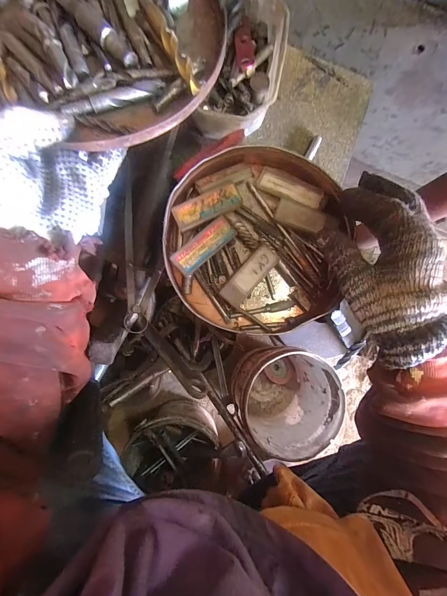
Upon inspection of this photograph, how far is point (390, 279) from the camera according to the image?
0.23 metres

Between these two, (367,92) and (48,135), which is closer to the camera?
(48,135)

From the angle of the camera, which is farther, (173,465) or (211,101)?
(173,465)

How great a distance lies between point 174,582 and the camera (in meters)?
0.19

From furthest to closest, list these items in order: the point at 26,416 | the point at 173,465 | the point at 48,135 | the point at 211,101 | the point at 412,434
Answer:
the point at 173,465 → the point at 211,101 → the point at 412,434 → the point at 26,416 → the point at 48,135

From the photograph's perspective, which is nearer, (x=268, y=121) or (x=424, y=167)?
(x=268, y=121)

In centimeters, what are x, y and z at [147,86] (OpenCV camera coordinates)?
(-6.0, -16.7, 21.8)

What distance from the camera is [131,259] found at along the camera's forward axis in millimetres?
333

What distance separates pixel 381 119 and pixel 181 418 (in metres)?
0.62

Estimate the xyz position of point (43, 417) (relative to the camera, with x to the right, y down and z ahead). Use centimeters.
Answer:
(-15.3, 10.2, 23.6)

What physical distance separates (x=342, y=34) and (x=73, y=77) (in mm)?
351

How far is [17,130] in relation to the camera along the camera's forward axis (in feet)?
0.63

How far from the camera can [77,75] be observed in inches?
8.52

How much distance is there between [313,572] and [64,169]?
0.36 metres

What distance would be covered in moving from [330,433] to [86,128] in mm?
592

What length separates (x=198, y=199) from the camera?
0.30 m

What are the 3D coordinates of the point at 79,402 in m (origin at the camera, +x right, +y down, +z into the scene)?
(-0.151, 0.109, 0.289)

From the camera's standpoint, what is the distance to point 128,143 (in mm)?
215

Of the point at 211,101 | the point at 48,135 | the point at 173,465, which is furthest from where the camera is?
the point at 173,465

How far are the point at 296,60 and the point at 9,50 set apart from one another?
13.82 inches

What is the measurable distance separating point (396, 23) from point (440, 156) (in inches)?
9.58

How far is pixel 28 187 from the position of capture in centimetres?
19.7

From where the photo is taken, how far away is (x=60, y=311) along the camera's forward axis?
0.22 meters
